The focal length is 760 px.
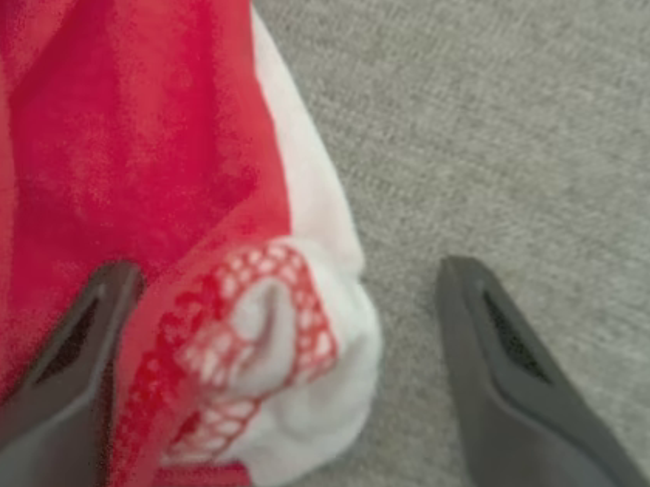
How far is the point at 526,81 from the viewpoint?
0.119 m

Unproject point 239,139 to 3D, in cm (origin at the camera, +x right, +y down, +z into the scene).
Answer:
(-1.1, -1.4, 10.0)

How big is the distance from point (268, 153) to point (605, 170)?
5.0cm

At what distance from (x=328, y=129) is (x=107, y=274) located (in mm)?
38

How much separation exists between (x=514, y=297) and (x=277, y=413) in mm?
40

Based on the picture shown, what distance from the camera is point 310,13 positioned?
0.391 ft

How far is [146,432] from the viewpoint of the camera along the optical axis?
0.077 meters

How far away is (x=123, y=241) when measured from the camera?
0.327 ft

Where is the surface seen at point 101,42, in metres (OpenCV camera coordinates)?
(-0.032, -0.029, 0.106)

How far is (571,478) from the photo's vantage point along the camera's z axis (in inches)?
2.97

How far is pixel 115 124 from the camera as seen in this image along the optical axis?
0.336 ft

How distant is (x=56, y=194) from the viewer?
0.327ft

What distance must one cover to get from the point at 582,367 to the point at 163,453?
5.4 centimetres

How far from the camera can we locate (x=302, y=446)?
8.3 centimetres

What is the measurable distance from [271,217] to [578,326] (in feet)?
0.140

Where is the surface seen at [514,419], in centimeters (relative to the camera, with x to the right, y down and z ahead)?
(1.9, 1.8, 8.2)

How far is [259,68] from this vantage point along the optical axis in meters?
0.107

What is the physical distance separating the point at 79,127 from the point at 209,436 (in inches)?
1.89
